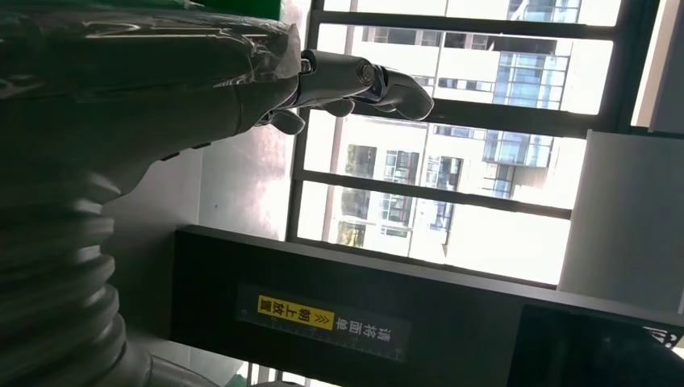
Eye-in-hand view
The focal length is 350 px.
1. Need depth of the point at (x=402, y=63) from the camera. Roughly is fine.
238 centimeters
